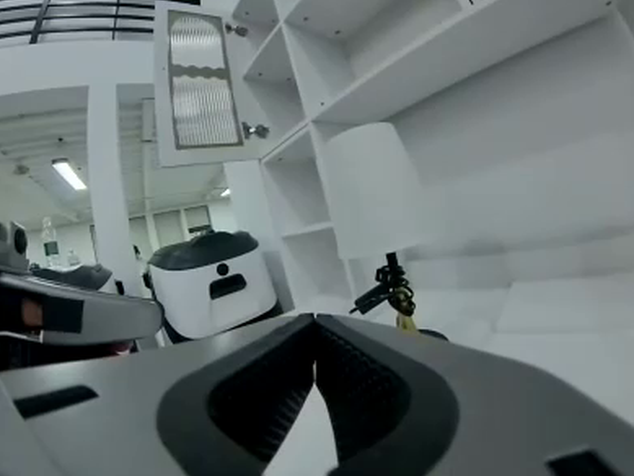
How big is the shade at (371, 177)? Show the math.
Physical span ≈ 16.6 cm
Edge pixels: (360, 126), (387, 252)
Span in pixels = √((387 - 360)² + (252 - 126)²) = 129 px
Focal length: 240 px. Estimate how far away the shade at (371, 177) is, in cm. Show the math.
Distance = focal length × physical span / span in pixels = 240 × 16.6 / 129 = 30.9 cm
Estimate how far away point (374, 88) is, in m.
0.45
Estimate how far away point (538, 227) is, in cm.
41.0
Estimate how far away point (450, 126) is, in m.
0.53
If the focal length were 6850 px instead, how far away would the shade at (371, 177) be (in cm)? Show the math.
Distance = focal length × physical span / span in pixels = 6850 × 16.6 / 129 = 881.5 cm
